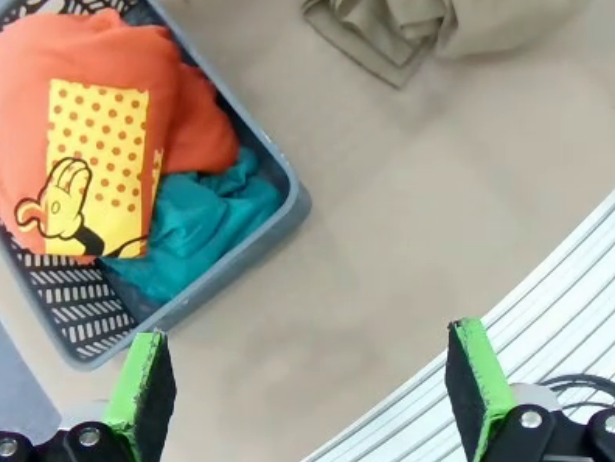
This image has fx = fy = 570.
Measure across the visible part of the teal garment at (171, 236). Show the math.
Real size ≈ 15.7 cm
Edges: (121, 278), (260, 163)
Size in the image = √((260 - 121)² + (278 - 163)²) = 180 px
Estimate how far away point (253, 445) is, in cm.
46.7
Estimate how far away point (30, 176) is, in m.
0.390
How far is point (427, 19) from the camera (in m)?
0.457
